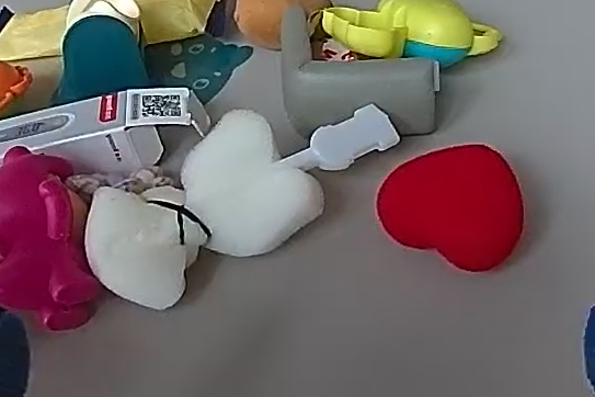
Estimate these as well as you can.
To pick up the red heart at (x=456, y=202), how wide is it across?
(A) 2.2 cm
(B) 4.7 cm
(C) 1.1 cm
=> B
